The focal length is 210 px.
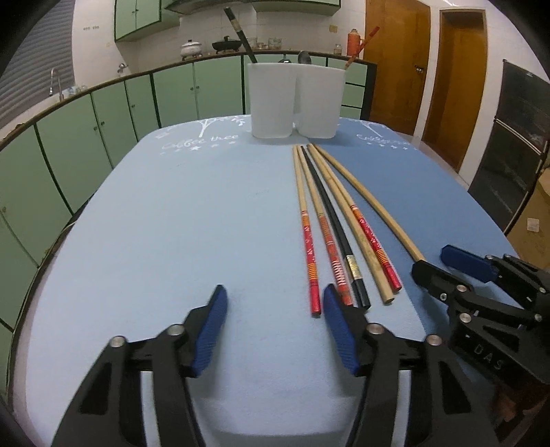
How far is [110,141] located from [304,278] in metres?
1.731

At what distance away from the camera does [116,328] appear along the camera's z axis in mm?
100

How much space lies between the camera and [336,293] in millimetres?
106

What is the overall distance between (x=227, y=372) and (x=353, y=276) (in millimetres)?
97

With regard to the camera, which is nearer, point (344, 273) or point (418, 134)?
point (344, 273)

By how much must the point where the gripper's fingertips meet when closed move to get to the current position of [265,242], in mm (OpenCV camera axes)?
(-7, -29, 26)

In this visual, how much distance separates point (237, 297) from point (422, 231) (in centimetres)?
17.5

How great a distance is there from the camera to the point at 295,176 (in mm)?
223

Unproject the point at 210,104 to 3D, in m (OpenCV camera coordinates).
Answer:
(-0.608, -1.229, 1.657)

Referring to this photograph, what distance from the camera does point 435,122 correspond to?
1813mm

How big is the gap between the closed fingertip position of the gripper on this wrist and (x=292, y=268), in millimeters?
19

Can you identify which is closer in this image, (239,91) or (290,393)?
(290,393)

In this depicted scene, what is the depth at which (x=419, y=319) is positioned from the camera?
0.108 m

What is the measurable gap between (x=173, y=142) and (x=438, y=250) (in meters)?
0.400

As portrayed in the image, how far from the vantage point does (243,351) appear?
0.101 m

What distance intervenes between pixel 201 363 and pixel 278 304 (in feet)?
0.210

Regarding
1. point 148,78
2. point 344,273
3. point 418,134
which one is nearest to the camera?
point 344,273

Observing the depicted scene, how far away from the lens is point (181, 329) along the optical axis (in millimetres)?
72

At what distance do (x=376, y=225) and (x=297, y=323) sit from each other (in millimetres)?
113

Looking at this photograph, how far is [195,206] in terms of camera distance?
0.186 meters

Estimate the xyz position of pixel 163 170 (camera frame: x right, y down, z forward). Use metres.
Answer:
(-0.147, -0.083, 0.239)

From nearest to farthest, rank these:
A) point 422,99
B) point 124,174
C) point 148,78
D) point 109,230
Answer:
point 109,230
point 124,174
point 148,78
point 422,99

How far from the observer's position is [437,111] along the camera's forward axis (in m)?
1.707

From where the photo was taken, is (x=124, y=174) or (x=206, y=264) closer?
(x=206, y=264)

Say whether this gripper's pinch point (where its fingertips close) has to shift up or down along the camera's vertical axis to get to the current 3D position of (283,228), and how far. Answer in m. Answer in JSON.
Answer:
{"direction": "up", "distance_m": 0.039}

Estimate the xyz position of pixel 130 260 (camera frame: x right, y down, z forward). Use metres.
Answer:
(-0.116, 0.021, 0.140)

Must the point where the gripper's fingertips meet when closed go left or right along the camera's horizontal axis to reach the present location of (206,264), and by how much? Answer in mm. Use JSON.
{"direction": "left", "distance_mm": 48}
